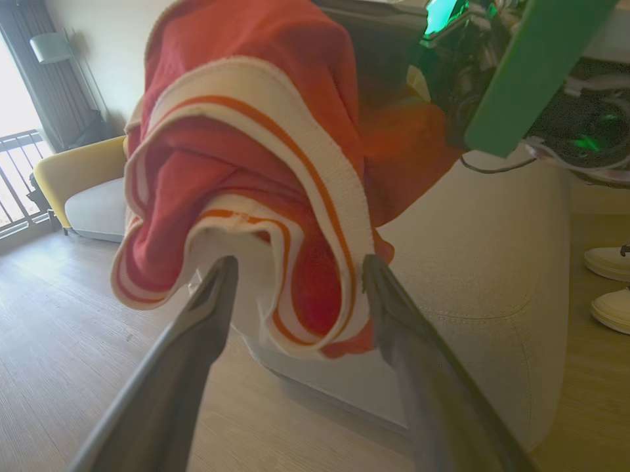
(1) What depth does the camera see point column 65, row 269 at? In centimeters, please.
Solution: Point column 65, row 269 sits about 183.2 cm away.
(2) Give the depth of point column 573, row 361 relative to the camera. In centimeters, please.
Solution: Approximately 68.3 cm.
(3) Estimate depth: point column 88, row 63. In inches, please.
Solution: Around 105.0 in.
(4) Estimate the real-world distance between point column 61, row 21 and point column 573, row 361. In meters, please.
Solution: Somewhere around 3.976 m.
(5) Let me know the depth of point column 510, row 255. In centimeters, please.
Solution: Around 45.3 cm.
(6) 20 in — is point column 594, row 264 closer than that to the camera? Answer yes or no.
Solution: No
